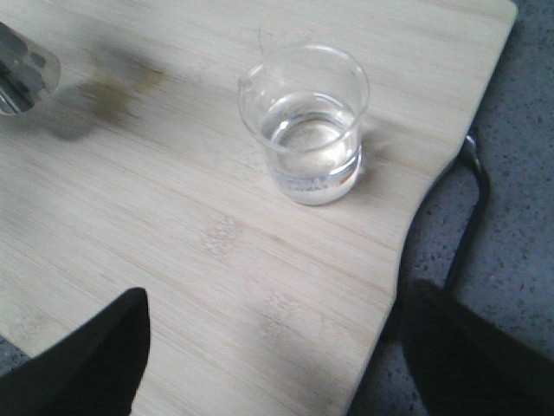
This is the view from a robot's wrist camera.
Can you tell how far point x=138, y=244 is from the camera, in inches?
Approximately 8.2 inches
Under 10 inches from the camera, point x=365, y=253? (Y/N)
Y
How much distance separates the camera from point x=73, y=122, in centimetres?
Approximately 24.3 centimetres
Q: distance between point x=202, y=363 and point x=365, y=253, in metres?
Approximately 0.085 metres
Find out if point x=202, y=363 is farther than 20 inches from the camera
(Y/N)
N
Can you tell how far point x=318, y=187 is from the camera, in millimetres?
Approximately 192 millimetres
